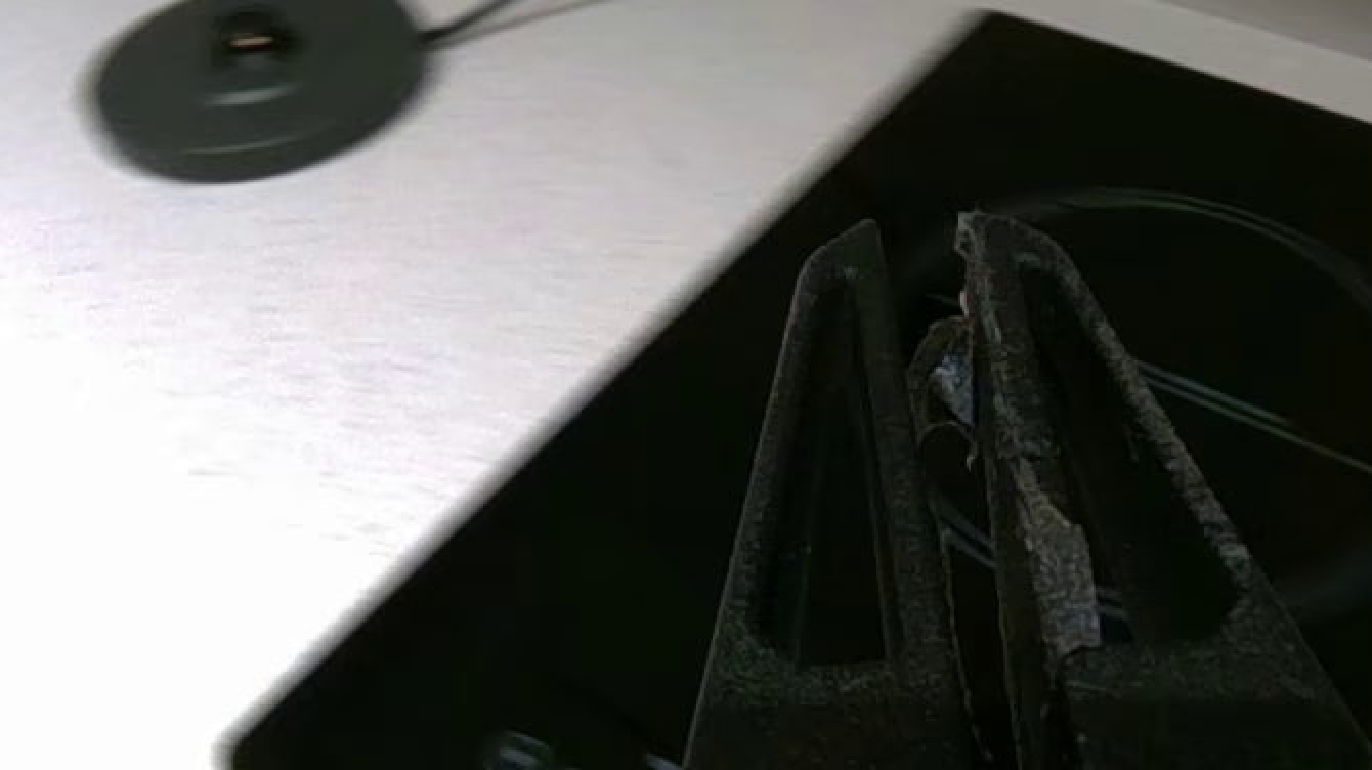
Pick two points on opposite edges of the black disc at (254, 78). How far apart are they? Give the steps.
Actual size ≈ 13.2 cm
Edges: (102, 124), (420, 29)
Apparent size = √((420 - 102)² + (124 - 29)²) = 332 px
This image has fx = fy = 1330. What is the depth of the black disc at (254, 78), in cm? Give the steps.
Distance from the camera = focal length × actual size / apparent size = 1330 × 13.2 / 332 = 52.9 cm
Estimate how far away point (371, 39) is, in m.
0.57
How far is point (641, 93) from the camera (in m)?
0.57
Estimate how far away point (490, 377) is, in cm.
44.7
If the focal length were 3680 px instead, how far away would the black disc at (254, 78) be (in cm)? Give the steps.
Distance from the camera = focal length × actual size / apparent size = 3680 × 13.2 / 332 = 146.3 cm
